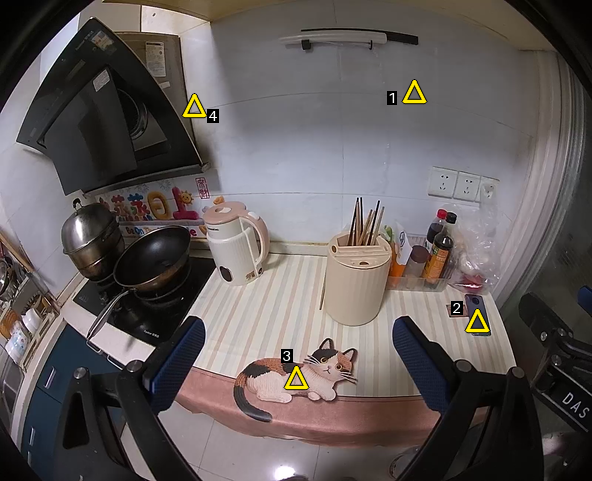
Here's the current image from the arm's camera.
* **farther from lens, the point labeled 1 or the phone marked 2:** the phone marked 2
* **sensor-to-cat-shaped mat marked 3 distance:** 44.7 cm
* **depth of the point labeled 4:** 51.9 cm
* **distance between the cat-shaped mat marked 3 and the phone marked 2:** 53.9 cm
